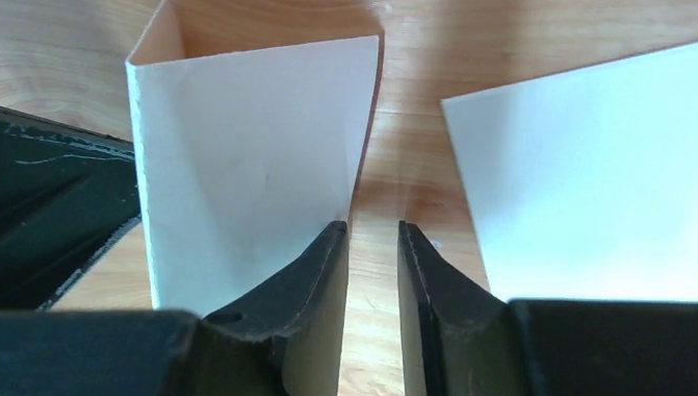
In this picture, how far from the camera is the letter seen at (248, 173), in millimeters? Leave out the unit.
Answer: 133
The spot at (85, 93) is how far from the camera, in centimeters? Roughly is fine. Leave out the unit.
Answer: 17
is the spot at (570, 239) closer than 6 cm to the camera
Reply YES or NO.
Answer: NO
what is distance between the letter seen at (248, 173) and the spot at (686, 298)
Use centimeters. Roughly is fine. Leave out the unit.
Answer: 14
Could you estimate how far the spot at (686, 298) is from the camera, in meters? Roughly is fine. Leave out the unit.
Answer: 0.13
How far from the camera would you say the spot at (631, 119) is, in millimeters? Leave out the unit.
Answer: 113
